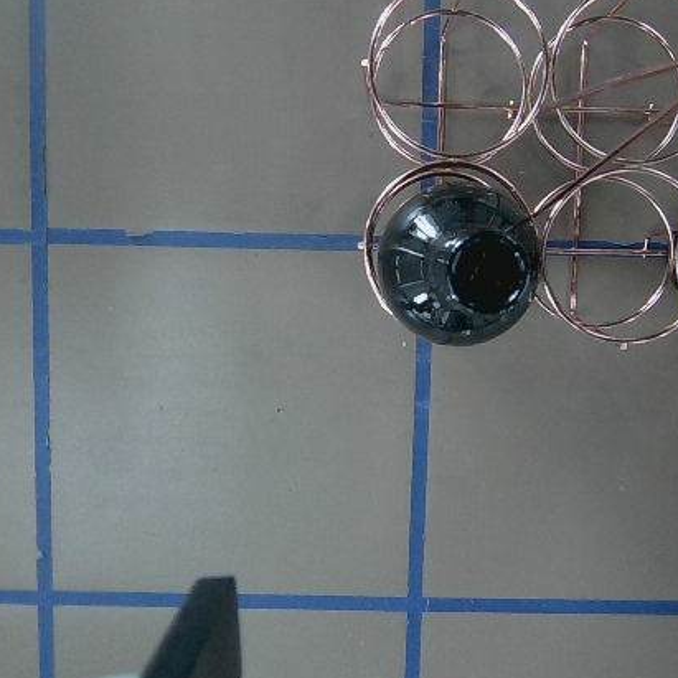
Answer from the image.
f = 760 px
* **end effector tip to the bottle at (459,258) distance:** 10.2 centimetres.
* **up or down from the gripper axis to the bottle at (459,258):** Up.
